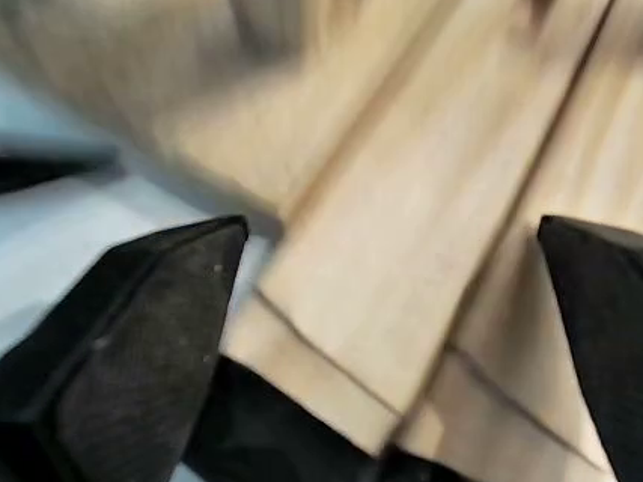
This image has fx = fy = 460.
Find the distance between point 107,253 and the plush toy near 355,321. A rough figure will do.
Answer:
Plush toy not visible
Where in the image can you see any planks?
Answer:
387,270
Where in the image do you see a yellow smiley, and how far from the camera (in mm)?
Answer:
Not in the image
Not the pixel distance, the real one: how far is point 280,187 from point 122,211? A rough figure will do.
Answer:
43 mm
